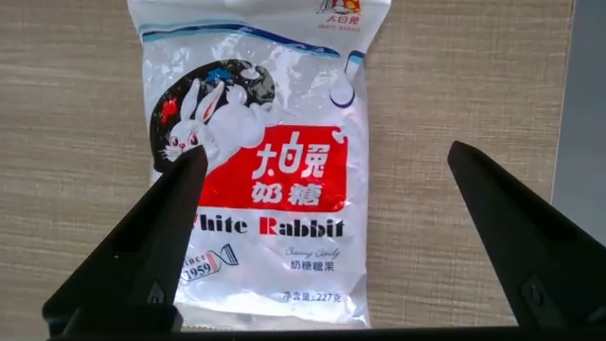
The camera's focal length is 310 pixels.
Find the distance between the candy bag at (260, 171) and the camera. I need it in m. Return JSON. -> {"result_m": 0.156}
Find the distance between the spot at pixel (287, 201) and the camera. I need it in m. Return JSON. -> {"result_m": 0.158}
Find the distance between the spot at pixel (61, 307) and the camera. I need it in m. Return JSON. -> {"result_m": 0.062}
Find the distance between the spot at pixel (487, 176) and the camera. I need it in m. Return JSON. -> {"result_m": 0.096}
